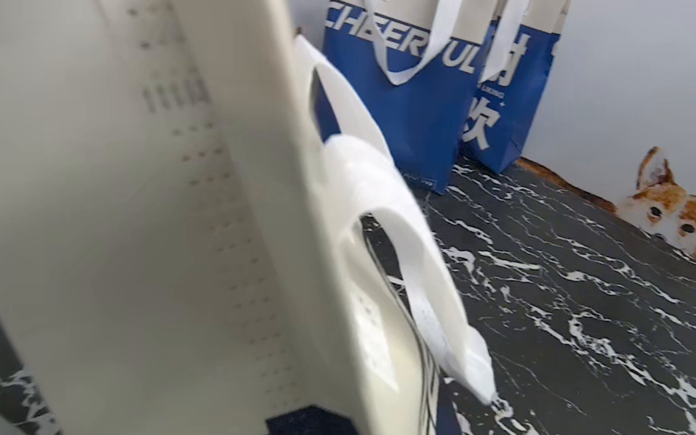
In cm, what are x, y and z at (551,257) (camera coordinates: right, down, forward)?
(25.0, 4.7, 48.7)

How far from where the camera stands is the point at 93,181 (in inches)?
3.11

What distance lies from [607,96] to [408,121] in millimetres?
318

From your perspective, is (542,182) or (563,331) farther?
(542,182)

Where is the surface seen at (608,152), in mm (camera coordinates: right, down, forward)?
(400, -94, 599)

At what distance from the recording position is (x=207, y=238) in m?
0.083

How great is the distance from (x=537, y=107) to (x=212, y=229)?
646 mm

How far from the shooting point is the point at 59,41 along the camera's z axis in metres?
0.073

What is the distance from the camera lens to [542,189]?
1.966 ft

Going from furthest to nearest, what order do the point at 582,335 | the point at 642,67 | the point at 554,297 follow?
the point at 642,67, the point at 554,297, the point at 582,335

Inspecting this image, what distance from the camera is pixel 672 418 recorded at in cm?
33.9

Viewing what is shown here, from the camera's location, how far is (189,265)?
8.5 cm

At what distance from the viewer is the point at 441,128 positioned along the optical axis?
0.500 metres

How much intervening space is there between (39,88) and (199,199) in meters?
0.027

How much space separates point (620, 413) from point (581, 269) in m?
0.176

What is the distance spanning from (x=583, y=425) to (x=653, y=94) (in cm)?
44.4

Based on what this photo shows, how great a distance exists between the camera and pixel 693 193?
0.536 meters

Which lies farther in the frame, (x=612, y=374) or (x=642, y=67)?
(x=642, y=67)

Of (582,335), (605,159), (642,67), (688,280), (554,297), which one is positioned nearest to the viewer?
(582,335)

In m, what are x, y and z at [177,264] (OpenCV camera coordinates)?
(-0.030, 0.008, 0.084)

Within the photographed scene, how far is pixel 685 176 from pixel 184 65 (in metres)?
0.684

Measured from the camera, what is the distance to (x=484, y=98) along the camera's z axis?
57.3 cm

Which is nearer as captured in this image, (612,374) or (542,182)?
(612,374)
